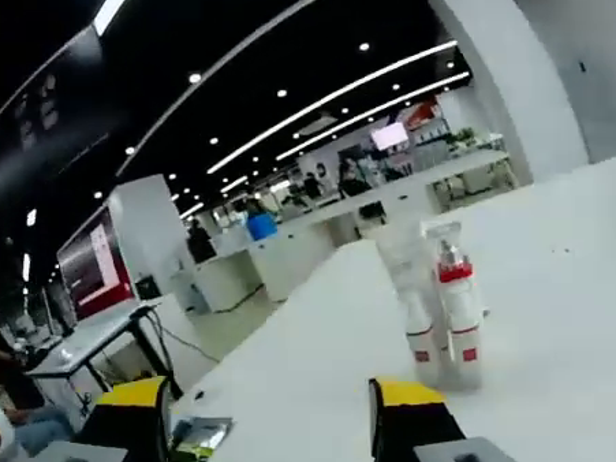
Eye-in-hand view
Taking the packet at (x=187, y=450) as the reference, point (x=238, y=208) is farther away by 4.36 m.
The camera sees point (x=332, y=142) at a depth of 4.82 m.
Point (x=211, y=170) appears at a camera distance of 4.85 m.
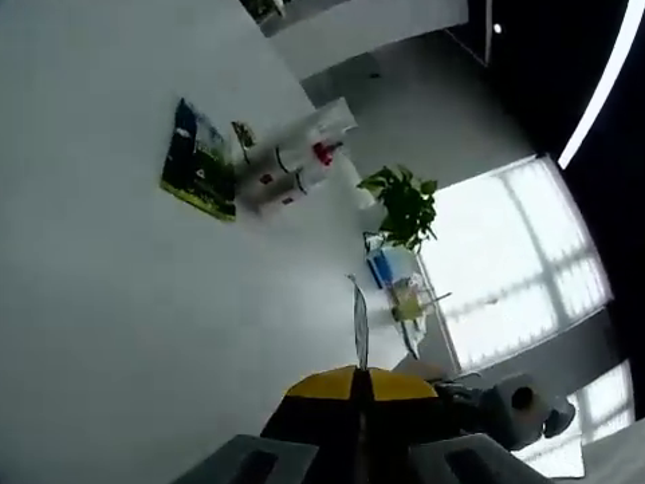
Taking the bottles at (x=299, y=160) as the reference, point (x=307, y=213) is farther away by 0.26 m.
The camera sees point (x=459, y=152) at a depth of 2.50 m.
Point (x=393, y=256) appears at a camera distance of 1.03 m.
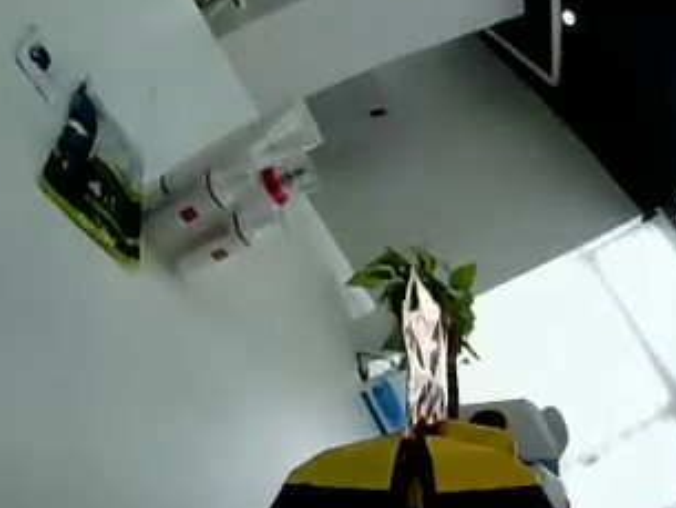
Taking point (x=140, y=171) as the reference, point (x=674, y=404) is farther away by 1.55 m.
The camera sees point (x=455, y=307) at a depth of 1.24 m.
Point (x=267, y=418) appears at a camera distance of 0.48 m.
